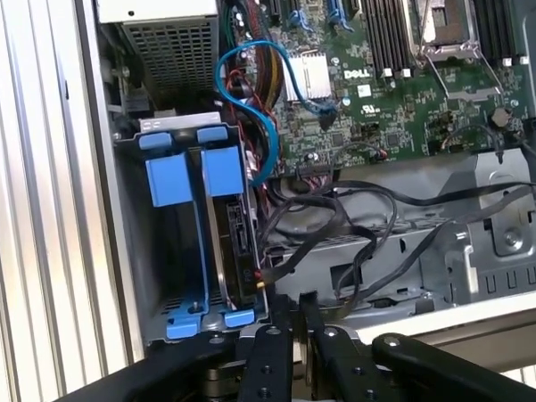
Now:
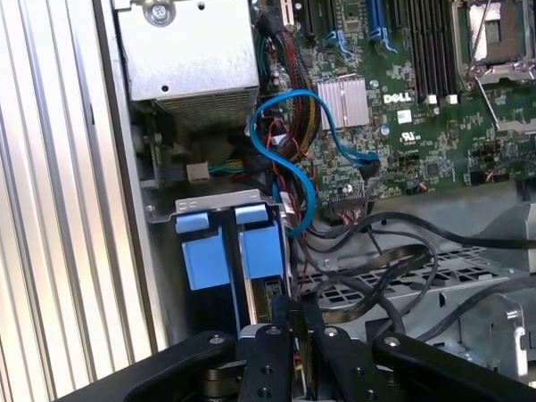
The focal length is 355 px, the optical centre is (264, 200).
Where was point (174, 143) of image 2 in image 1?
[141, 83]
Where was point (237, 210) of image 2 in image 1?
[199, 131]
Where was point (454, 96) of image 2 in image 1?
[407, 70]
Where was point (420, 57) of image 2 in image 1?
[376, 37]
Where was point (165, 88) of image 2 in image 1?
[131, 13]
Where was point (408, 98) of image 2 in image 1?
[366, 74]
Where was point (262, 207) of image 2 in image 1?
[223, 128]
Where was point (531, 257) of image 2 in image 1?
[483, 203]
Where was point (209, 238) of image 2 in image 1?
[171, 156]
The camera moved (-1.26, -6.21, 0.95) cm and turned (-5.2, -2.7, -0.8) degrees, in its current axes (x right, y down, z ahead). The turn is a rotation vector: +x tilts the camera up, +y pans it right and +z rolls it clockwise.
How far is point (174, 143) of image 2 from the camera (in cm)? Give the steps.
Match in image 1: (141, 83)
Lens distortion: small
With the camera's turn undone = (141, 83) rotated by (5.2, 2.7, 0.8) degrees = (157, 47)
Shift in y = 47 - 143 = -96 px
Pixels from centre = 47 - 200 = -153 px
Depth = (focal length * move down - pixels from centre * move ahead) / shift = (355 * (-6.21) - (-153) * 0.95) / (-96) = (-2204.55 - (-145.35)) / (-96) = -2059.2 / (-96) = 21.4 cm
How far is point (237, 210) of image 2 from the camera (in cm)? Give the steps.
Match in image 1: (199, 131)
Lens distortion: small
With the camera's turn undone = (199, 131) rotated by (5.2, 2.7, 0.8) degrees = (216, 97)
Shift in y = 97 - 210 = -113 px
Pixels from centre = 97 - 200 = -103 px
Depth = (focal length * move down - pixels from centre * move ahead) / shift = (355 * (-6.21) - (-103) * 0.95) / (-113) = (-2204.55 - (-97.85)) / (-113) = -2106.7 / (-113) = 18.6 cm
